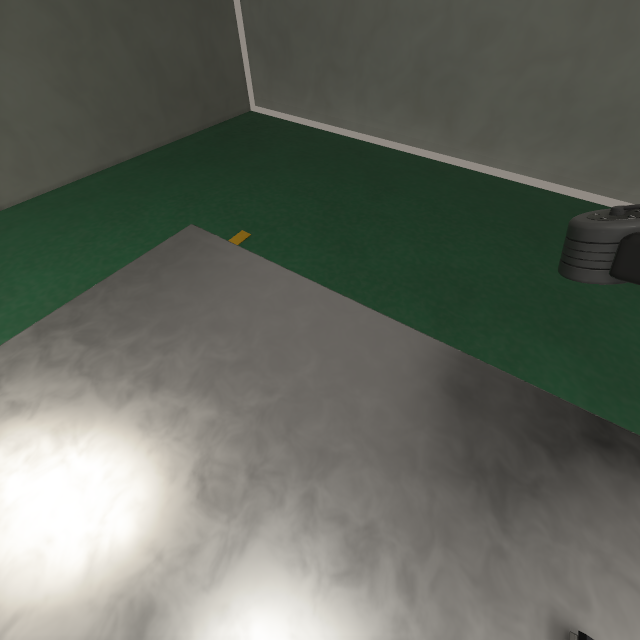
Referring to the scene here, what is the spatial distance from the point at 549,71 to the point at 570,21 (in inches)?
11.71

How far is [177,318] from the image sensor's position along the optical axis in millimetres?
560

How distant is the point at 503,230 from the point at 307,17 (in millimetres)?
3385

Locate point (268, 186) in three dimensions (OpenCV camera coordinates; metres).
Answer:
(-0.537, -1.393, 2.546)

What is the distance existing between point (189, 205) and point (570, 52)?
3673mm

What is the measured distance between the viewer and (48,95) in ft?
6.921

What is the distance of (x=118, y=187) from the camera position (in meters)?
2.444

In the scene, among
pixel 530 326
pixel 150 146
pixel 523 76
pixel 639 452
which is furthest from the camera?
pixel 150 146

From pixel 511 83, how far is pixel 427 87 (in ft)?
2.687

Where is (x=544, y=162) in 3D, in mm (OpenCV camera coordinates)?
(2490, -1747, 2706)

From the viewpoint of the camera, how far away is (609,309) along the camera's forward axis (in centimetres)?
173.3

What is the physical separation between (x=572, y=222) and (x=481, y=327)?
141.3 cm

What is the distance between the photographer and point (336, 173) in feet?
9.032

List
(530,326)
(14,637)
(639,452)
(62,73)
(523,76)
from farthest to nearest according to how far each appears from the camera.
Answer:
(523,76) > (62,73) > (530,326) > (639,452) > (14,637)

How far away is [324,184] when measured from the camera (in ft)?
8.547

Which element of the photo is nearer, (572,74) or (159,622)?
(159,622)

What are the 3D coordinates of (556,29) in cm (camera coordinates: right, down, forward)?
(204.4, -251.1, 210.9)

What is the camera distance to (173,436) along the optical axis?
42.1 cm

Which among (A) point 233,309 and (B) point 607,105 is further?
(B) point 607,105

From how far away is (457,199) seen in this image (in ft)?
8.255

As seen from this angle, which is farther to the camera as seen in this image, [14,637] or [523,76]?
[523,76]

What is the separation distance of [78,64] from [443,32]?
3451mm

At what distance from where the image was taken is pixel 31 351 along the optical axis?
502 millimetres
